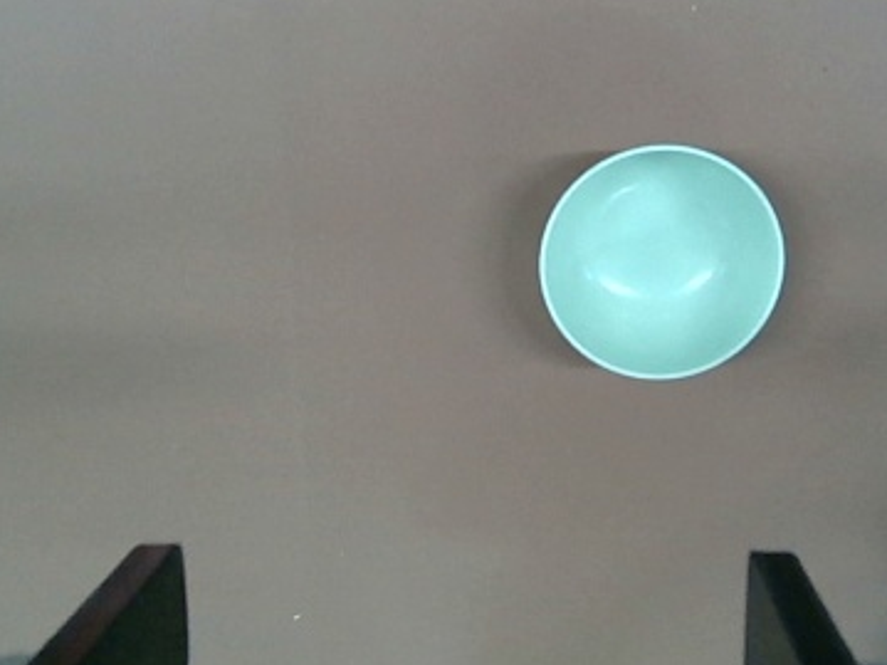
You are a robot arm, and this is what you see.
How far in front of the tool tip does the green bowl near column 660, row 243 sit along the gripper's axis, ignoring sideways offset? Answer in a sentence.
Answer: In the pointing direction, the distance still to close between the jaws and the green bowl is 16.2 in.
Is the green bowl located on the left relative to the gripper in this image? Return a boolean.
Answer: false
